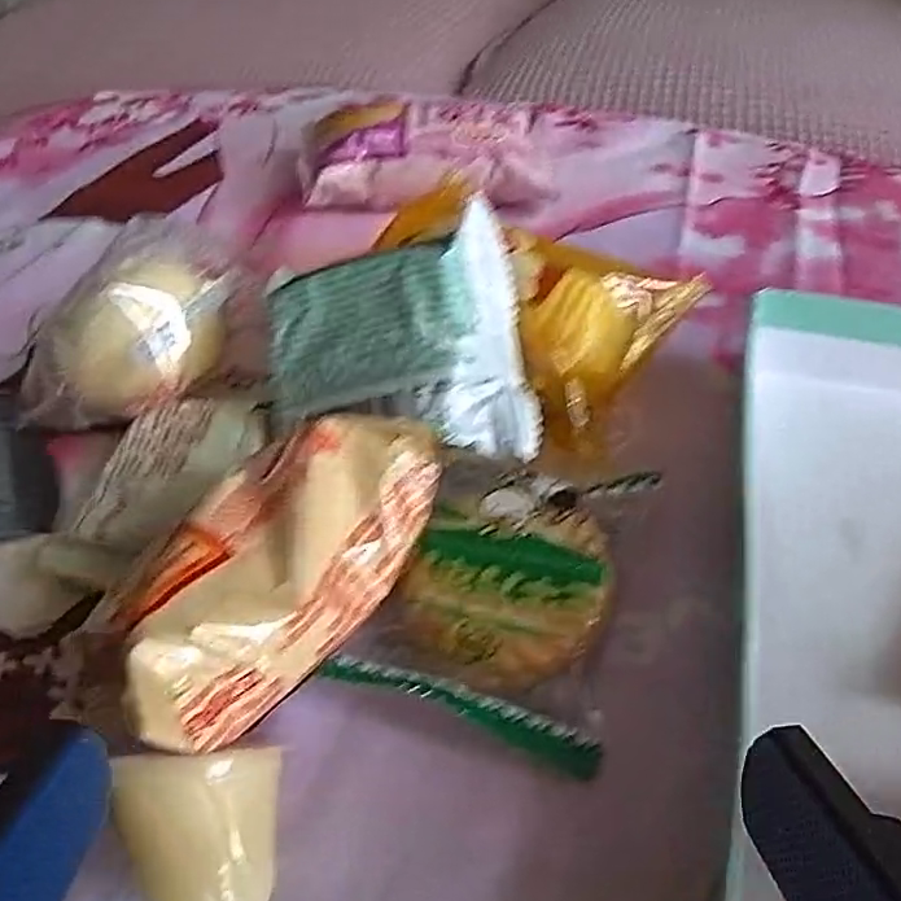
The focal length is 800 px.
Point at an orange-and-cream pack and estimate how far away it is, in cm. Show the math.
Pixel: (276, 596)
Opposite edges: (195, 510), (331, 654)
Apparent size = √((331 − 195)² + (654 − 510)²) = 198 px
Actual size ≈ 4.1 cm
Distance = focal length × actual size ÷ apparent size = 800 × 4.1 ÷ 198 = 16.6 cm
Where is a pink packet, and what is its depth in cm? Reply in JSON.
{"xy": [361, 149], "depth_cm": 29.2}
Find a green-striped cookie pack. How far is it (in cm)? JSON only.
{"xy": [510, 590], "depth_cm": 17.7}
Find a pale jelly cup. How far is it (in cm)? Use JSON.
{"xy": [205, 830], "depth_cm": 14.1}
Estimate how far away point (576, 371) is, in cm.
20.6
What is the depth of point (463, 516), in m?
0.19
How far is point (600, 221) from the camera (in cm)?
29.5
